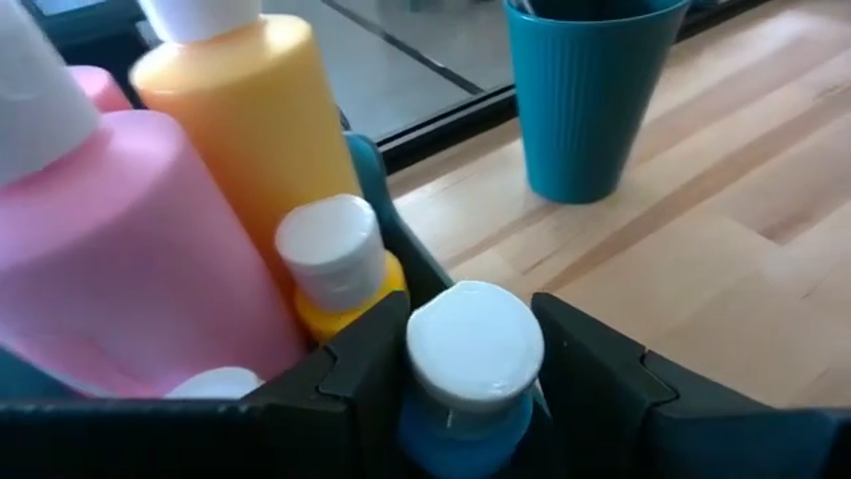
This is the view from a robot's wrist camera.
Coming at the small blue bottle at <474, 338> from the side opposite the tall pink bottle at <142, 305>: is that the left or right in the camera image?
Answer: right
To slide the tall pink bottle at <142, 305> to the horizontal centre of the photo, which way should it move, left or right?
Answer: right
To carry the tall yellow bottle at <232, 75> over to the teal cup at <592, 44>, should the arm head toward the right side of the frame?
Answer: yes
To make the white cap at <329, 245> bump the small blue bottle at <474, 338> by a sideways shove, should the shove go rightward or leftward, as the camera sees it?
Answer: rightward
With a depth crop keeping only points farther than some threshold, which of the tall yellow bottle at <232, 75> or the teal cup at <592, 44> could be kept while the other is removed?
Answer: the teal cup
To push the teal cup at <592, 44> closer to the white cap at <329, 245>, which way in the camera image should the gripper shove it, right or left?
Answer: left
